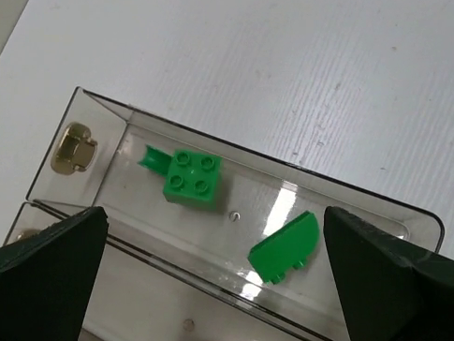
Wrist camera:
[request] Is it wrong to say that the green lego @ 286,248 sits left of the green brick @ 191,185 from the camera's point of view?
A) yes B) no
[reply] A) yes
[request] If someone pokes the left side of the green lego @ 286,248 from the camera's perspective, does it slide closer or farther with respect to the green brick @ 191,185?
A) closer B) farther
[reply] B) farther
